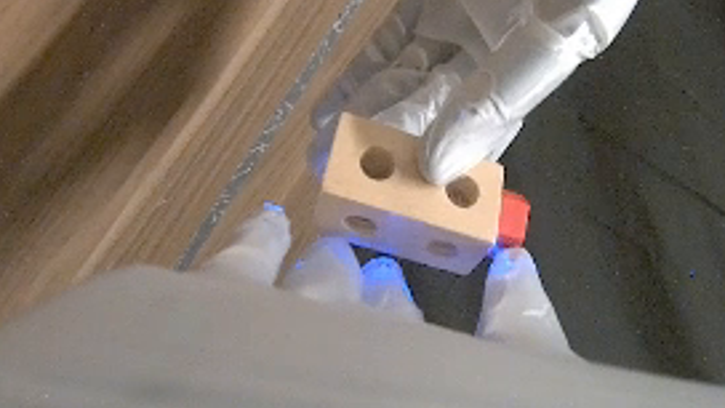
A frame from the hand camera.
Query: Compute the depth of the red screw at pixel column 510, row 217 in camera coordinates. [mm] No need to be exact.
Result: 213
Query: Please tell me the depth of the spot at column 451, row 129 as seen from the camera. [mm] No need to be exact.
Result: 197
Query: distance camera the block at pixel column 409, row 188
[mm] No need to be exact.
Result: 202
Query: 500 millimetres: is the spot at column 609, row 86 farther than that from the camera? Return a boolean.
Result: True
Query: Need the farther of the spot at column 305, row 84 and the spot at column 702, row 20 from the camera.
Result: spot at column 702, row 20
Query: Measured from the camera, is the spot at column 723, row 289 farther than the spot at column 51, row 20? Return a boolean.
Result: True
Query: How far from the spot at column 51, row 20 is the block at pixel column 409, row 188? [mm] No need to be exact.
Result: 163
